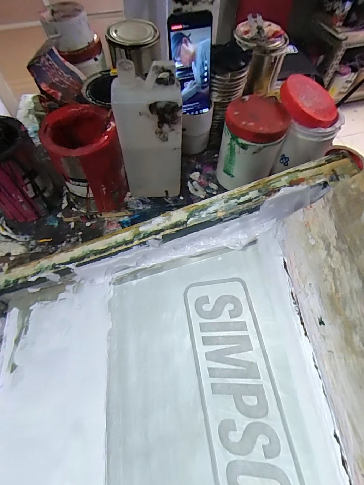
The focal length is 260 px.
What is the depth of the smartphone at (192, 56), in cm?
45.4
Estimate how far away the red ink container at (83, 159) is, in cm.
43.7
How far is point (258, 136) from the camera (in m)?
0.410
